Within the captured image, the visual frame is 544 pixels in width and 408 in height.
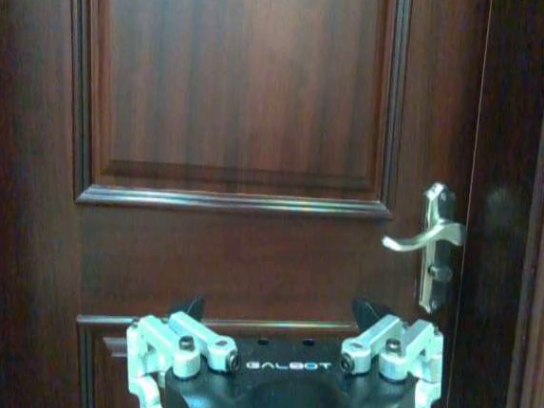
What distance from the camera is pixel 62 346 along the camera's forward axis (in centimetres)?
39.1

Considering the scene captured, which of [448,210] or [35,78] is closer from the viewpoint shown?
[35,78]

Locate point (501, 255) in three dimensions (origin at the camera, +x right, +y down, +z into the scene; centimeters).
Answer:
(28.7, 4.9, 39.3)

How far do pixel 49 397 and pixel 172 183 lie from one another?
269 millimetres

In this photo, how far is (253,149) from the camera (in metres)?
0.395

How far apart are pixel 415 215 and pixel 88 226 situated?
0.435 meters

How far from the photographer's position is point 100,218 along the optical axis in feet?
1.245

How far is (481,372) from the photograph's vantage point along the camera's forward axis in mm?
420

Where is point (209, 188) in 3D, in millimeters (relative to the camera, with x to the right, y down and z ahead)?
(-81, -15, 395)

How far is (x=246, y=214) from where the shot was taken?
406 mm

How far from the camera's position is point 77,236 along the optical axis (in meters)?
0.378

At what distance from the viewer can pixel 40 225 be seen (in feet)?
1.212

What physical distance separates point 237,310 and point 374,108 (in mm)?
274

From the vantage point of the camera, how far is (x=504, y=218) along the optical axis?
38.8 cm

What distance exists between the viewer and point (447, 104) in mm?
421

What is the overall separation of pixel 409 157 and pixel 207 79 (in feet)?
0.919

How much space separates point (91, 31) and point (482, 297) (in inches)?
21.75

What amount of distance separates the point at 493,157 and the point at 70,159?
53.1 cm

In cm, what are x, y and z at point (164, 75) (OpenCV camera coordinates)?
(-13.1, -11.7, 36.8)

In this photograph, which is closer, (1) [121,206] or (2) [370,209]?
(1) [121,206]

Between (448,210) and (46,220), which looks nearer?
(46,220)
